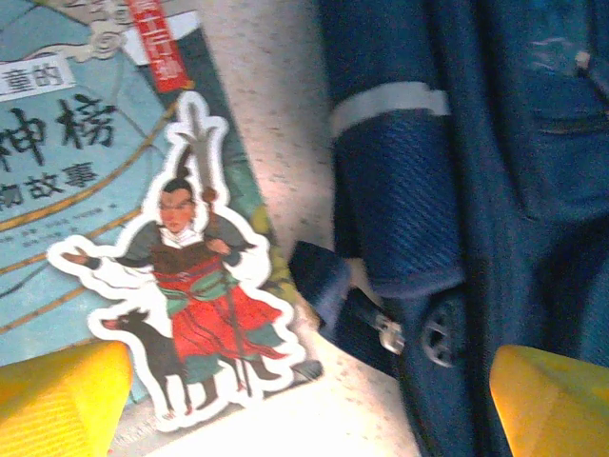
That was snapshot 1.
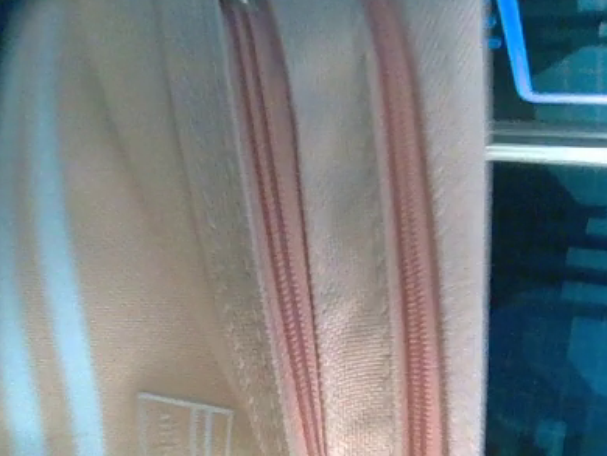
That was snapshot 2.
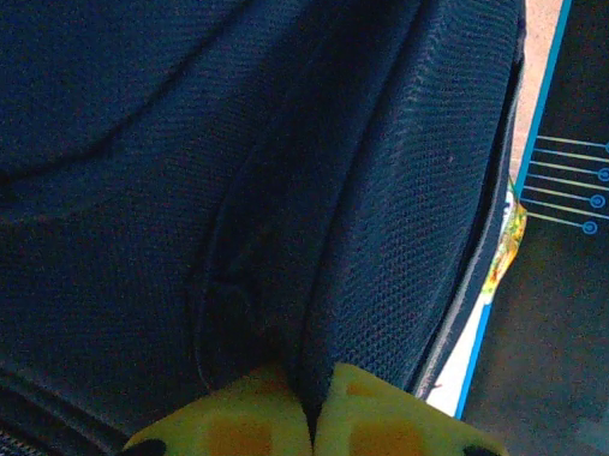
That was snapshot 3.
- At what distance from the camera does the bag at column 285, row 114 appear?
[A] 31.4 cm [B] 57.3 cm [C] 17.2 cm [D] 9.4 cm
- D
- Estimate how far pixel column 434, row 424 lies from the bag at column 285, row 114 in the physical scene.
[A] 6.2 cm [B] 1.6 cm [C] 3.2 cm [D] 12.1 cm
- A
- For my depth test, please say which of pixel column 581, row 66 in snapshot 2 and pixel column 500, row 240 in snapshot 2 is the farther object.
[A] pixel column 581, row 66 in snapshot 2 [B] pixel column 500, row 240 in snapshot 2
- B
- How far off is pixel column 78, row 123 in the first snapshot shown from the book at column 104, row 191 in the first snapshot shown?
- 2.9 cm.
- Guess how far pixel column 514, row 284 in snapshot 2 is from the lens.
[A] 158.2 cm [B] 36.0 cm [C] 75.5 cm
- C
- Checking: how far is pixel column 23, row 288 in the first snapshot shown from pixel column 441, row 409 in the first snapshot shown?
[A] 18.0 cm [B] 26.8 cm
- A
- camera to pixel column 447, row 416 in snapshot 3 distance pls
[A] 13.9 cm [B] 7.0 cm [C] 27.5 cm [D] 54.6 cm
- B
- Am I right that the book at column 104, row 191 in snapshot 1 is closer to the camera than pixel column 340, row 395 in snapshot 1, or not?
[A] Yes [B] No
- A
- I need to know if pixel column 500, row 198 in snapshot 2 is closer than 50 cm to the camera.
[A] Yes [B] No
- B
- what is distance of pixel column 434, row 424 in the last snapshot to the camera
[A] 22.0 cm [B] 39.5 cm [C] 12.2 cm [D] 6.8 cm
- D
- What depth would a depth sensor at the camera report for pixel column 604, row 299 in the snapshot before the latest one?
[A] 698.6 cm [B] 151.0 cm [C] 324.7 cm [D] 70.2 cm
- D
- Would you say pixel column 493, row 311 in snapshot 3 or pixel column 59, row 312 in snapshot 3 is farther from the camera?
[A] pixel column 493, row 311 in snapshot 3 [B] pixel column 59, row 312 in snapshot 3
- A
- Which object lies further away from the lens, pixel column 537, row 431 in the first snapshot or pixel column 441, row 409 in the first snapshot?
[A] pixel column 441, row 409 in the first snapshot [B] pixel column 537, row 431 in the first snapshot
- A
